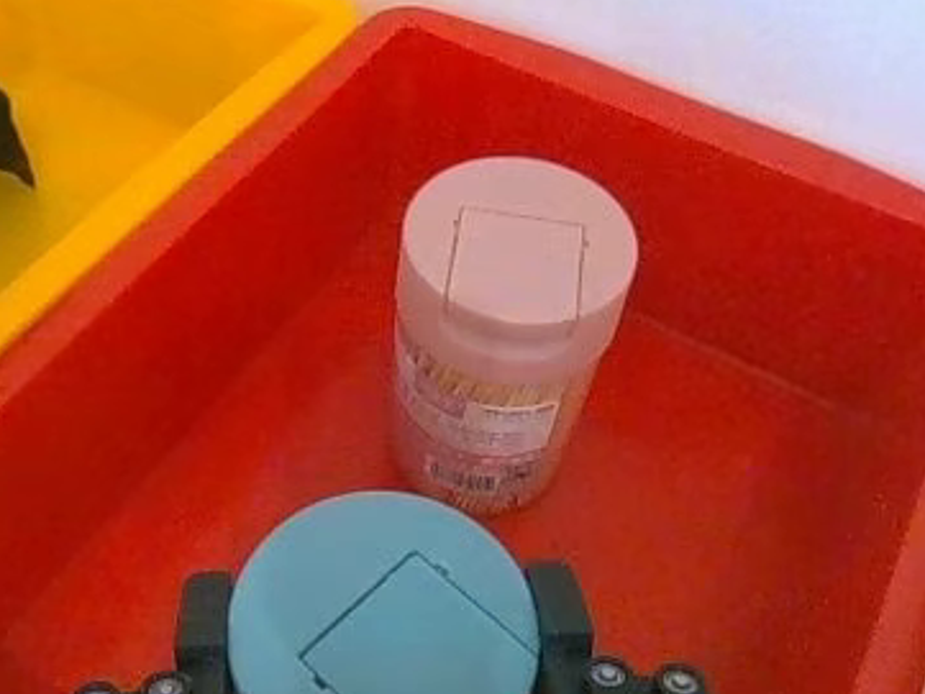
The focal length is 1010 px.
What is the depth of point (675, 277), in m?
0.288
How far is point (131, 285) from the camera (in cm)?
22.2
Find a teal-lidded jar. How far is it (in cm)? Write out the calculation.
Position in the image: (383, 646)
Endpoints: (226, 649), (539, 649)
Span in the image = 539 - 226 = 313 px
Real span ~ 4.5 cm
Distance = focal length * real span / span in the image = 1010 * 4.5 / 313 = 14.5 cm
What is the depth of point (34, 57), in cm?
36.8
